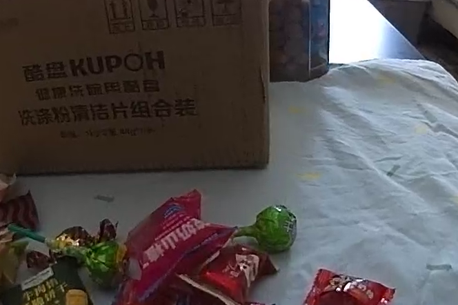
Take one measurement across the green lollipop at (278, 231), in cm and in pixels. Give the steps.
Real size ≈ 2.4 cm
Opposite edges: (255, 219), (294, 240)
Size in pixels = sqrt((294 - 255)^2 + (240 - 219)^2) = 44 px
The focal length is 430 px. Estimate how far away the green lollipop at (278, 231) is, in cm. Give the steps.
Distance = focal length * real size / size in pixels = 430 * 2.4 / 44 = 23.5 cm
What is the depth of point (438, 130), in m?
0.342
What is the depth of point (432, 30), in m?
1.622
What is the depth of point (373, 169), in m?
0.296
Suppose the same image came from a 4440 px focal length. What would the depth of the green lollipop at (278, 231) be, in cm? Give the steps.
Distance = focal length * real size / size in pixels = 4440 * 2.4 / 44 = 242.2 cm
